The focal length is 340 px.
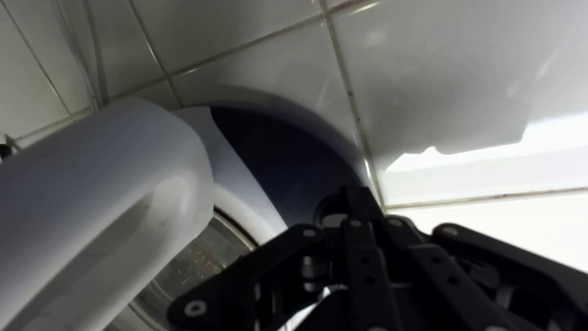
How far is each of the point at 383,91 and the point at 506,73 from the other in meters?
0.052

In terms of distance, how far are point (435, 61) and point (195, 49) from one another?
13.2 cm

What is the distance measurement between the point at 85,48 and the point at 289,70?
151 mm

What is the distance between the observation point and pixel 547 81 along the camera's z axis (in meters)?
0.141

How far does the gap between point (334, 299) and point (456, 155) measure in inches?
4.52

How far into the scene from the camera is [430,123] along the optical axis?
167mm

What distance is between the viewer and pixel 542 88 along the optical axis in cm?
14.3

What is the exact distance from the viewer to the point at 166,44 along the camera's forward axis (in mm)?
204

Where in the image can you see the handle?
(114,183)

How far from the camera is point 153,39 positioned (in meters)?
0.205

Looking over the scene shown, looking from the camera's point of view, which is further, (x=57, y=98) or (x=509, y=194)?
(x=57, y=98)

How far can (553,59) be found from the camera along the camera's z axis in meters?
0.137

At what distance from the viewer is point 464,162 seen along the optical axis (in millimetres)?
171

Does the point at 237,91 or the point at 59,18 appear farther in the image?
the point at 59,18

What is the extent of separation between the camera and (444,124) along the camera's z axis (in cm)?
16.5

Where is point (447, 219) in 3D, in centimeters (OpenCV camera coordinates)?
(8.5, 2.9, 19.0)

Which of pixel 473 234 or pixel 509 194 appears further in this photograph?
pixel 509 194

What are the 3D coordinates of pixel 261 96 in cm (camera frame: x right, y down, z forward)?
(-2.1, -4.2, 19.6)
